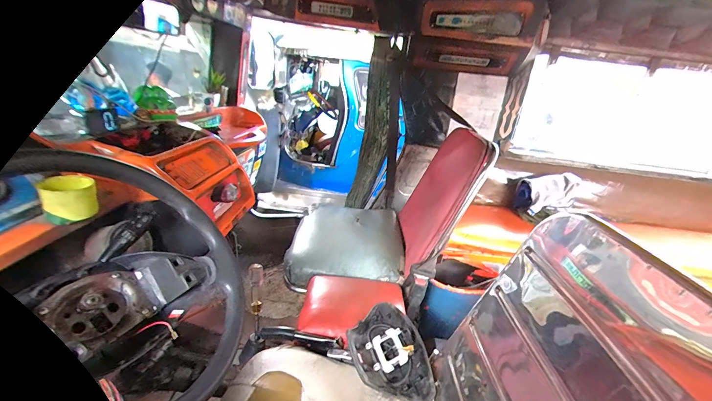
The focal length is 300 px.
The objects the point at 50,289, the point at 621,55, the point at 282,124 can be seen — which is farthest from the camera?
the point at 282,124

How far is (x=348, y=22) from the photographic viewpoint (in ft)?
4.50

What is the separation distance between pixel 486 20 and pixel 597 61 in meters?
0.61

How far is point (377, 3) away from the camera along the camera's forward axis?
1166 mm

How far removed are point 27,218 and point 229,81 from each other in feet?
2.74

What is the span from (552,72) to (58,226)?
174.7cm

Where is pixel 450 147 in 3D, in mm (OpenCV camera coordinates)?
(375, -210, 1209)

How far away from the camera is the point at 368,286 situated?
953mm

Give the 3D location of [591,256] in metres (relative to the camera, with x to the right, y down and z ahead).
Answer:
(0.325, 0.077, 0.417)

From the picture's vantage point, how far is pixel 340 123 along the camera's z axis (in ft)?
9.01

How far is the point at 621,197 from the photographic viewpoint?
1.54 metres

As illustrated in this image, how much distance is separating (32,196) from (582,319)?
31.56 inches

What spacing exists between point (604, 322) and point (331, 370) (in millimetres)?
534

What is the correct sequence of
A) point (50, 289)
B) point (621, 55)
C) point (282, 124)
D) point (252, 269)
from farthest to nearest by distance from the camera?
point (282, 124), point (621, 55), point (252, 269), point (50, 289)

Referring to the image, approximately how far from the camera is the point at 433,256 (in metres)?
0.95

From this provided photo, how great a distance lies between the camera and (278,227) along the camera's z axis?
64.03 inches

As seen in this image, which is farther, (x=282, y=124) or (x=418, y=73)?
(x=282, y=124)

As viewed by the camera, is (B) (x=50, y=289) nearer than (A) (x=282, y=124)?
Yes

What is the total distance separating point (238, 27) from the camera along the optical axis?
104.7cm

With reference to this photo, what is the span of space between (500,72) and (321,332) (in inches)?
49.54

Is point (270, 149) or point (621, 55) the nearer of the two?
point (621, 55)

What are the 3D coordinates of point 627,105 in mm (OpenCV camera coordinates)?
(1265, -444, 1414)

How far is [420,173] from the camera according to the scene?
152.8 cm
